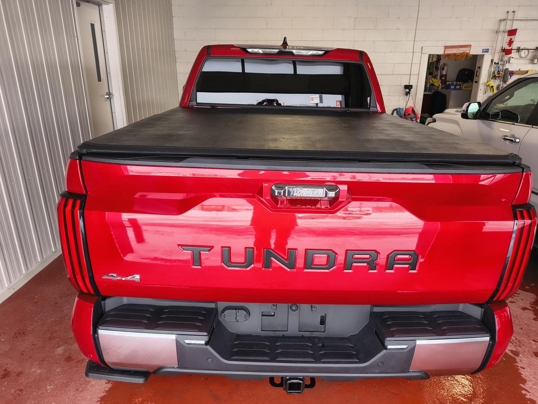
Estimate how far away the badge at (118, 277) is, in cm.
157.6
